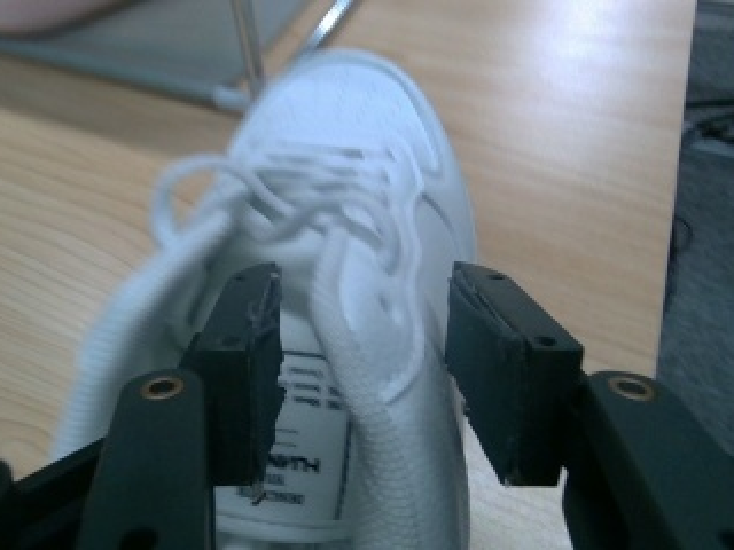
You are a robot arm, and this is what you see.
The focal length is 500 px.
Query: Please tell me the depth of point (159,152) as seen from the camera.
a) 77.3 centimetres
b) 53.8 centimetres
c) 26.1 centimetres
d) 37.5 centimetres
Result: c)
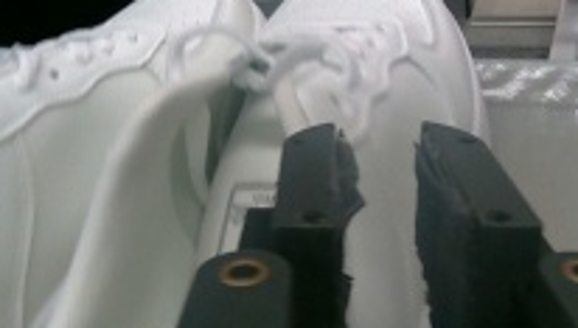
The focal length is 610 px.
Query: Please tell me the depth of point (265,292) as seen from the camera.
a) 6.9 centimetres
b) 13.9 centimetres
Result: a)
